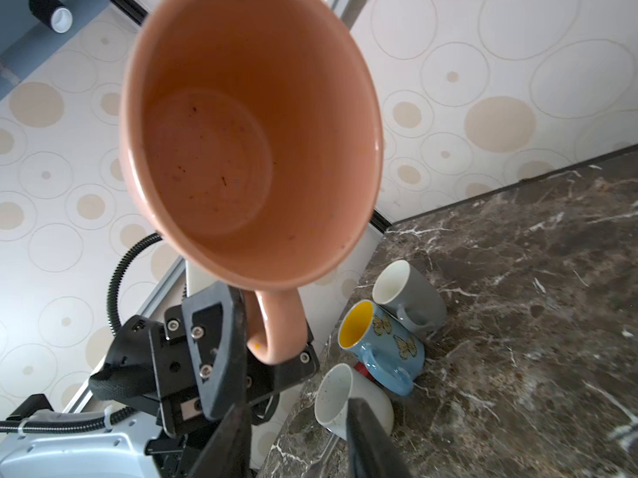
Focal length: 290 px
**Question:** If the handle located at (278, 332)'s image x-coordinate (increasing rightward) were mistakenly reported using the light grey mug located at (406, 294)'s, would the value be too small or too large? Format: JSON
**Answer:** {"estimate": "too large"}

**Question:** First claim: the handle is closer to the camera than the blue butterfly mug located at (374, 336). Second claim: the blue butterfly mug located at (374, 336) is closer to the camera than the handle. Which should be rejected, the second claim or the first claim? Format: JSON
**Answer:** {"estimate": "the second claim"}

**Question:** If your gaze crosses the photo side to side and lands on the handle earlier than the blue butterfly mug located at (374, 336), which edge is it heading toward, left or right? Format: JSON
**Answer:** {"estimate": "right"}

